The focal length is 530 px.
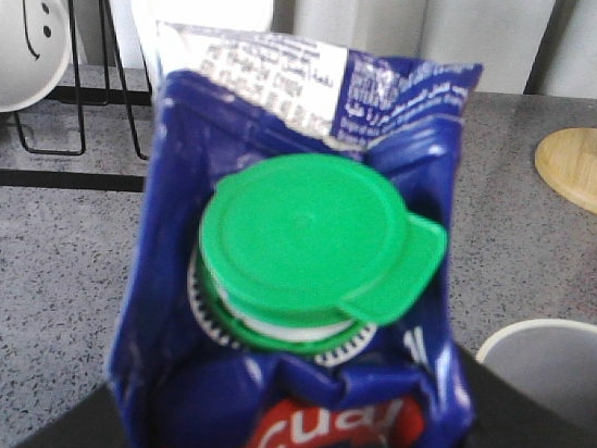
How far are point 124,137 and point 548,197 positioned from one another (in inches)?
13.61

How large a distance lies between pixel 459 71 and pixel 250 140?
0.03 m

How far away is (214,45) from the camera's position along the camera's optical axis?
8.4 cm

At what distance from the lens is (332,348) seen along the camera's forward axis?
75 millimetres

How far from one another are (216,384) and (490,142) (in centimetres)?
46.6

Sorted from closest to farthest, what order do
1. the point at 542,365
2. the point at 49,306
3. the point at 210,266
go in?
the point at 210,266 < the point at 542,365 < the point at 49,306

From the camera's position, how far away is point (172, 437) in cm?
7.4

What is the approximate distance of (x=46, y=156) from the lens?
41.2 centimetres

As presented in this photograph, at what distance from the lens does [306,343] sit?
0.07 meters

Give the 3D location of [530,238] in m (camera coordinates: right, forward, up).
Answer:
(0.167, 0.384, -0.010)

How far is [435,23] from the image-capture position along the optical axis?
0.52m

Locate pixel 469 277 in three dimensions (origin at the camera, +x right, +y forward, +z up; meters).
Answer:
(0.112, 0.351, -0.035)

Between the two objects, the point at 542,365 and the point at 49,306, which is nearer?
the point at 542,365

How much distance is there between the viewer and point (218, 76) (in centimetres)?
8.2

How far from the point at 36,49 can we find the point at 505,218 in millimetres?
335

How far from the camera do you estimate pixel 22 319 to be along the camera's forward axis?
29.9 centimetres

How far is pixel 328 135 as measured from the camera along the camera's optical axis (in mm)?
84

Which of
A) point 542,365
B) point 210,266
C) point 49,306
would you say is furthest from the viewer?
point 49,306

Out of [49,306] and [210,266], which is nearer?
[210,266]

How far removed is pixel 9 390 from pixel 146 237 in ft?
0.80

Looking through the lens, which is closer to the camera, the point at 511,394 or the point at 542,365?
the point at 511,394

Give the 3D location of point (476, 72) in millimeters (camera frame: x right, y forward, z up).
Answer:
(28, 82, 23)
